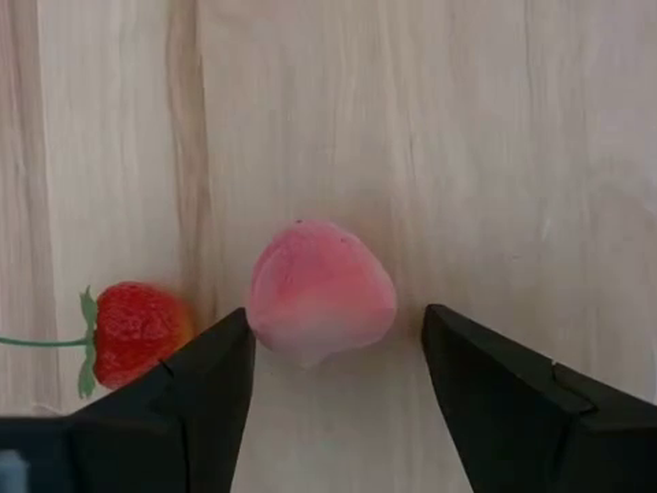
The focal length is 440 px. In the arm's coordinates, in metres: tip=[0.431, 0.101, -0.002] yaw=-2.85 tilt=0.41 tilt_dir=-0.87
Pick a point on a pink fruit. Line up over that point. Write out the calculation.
Pink fruit: at (323, 306)
Where the gripper would land: (339, 324)
Gap right in the image: about -0.002 m
Gap up in the image: about 0.007 m
Image right, in the arm's axes = (cos(yaw), sin(yaw)) = (cos(-2.85), sin(-2.85)) = (-0.958, -0.287)
Image up, in the arm's axes = (-sin(yaw), cos(yaw)) = (0.287, -0.958)
Move = gap right * image right + gap up * image up = -0.002 * (-0.958, -0.287) + 0.007 * (0.287, -0.958) = (0.004, -0.006) m
Target = tip + move = (0.431, 0.101) + (0.004, -0.006) = (0.435, 0.095) m
Distance to move = sqrt(0.004^2 + (-0.006)^2) = 0.007 m
Lined up before moving (within 0.02 m)? 0.007 < 0.02, so yes
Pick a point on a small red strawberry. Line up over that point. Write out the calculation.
Small red strawberry: at (140, 327)
Where the gripper would land: (339, 324)
Gap right in the image: about -0.047 m
Gap up in the image: about 0.000 m
Image right, in the arm's axes = (cos(yaw), sin(yaw)) = (cos(-2.85), sin(-2.85)) = (-0.958, -0.287)
Image up, in the arm's axes = (-sin(yaw), cos(yaw)) = (0.287, -0.958)
Move = gap right * image right + gap up * image up = -0.047 * (-0.958, -0.287) + 0.000 * (0.287, -0.958) = (0.045, 0.013) m
Target = tip + move = (0.431, 0.101) + (0.045, 0.013) = (0.476, 0.114) m
Distance to move = sqrt(0.045^2 + 0.013^2) = 0.047 m
Lined up before moving (within 0.02 m)? 0.047 >= 0.02, so no
